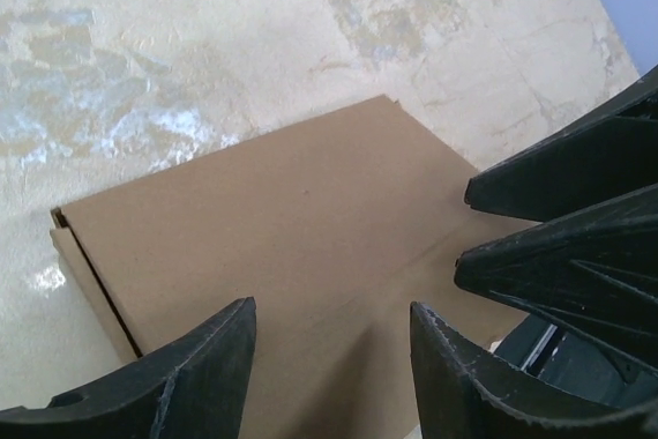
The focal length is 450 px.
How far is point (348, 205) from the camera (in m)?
0.195
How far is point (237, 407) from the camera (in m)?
0.123
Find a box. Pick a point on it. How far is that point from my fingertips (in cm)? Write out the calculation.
Where the fingertips would meet: pixel (331, 310), depth ≈ 14.8 cm
Box: pixel (334, 217), depth ≈ 18.8 cm
Forward = object depth - fingertip depth = 18.8 - 14.8 = 4.0 cm
Right of the fingertips ≈ -0.1 cm
Down from the fingertips ≈ -3.2 cm
Distance = sqrt(forward^2 + right^2 + down^2) = sqrt(4.0^2 + (-0.1)^2 + (-3.2)^2) = 5.1 cm
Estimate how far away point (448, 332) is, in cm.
11.2
